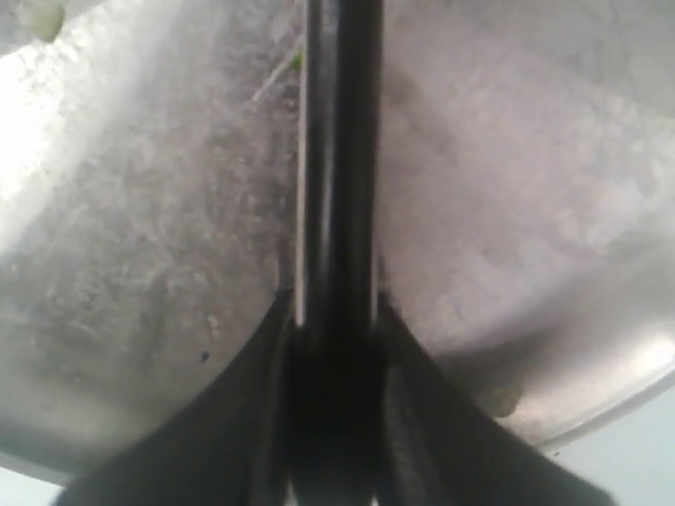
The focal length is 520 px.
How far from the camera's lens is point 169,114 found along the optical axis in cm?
10.9

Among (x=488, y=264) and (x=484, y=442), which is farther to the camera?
(x=488, y=264)

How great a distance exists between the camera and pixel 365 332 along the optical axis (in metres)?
0.104

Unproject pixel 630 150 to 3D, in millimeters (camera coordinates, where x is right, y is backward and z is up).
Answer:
(64, -115, 18)

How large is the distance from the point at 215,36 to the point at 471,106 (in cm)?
5.5

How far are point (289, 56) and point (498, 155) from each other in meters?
0.050

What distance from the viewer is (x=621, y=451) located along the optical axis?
0.444ft

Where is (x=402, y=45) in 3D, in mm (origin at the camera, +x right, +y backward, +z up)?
(14, -108, 38)

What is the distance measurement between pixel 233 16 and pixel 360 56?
0.088ft

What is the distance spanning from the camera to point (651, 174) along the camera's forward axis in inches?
4.58

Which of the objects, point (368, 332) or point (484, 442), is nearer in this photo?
point (484, 442)

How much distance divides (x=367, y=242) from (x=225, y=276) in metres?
0.036

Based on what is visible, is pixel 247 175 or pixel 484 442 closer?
pixel 484 442

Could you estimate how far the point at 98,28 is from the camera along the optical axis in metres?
0.103

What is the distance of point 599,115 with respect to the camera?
11.2 cm

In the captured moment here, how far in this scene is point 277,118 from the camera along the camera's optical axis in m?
0.110

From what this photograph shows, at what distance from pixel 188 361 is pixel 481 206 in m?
0.079

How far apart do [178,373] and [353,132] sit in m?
0.073

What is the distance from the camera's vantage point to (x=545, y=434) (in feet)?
0.439

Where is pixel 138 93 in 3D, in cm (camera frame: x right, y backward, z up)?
(-4.0, -10.7, 2.8)

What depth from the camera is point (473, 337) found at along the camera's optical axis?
12.8 centimetres
